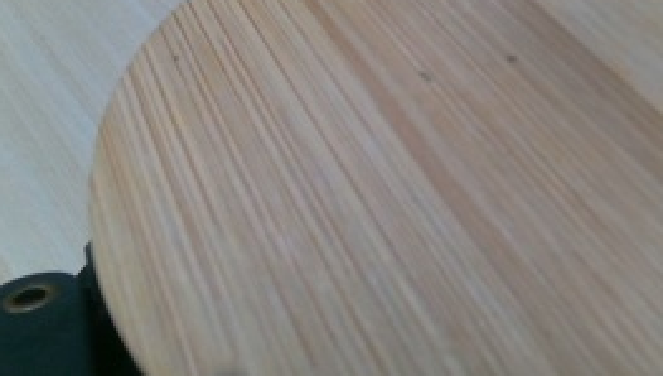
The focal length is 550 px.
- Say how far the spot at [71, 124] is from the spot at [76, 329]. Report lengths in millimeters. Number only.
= 126
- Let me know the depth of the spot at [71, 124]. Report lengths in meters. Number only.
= 0.179
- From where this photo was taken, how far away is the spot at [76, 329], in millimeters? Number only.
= 70
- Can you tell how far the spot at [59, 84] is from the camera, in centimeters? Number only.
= 18.8
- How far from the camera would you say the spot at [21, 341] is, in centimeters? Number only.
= 6.9
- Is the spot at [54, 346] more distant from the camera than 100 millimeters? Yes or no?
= No.
